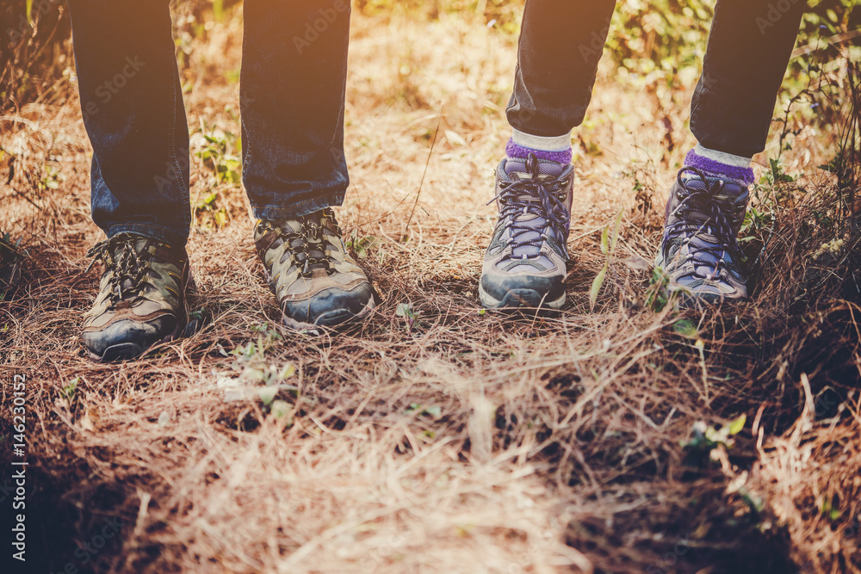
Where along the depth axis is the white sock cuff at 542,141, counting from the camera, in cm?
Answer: about 68.2 cm
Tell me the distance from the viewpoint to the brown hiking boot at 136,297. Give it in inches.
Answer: about 24.7 in
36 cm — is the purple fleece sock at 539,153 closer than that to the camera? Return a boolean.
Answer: false
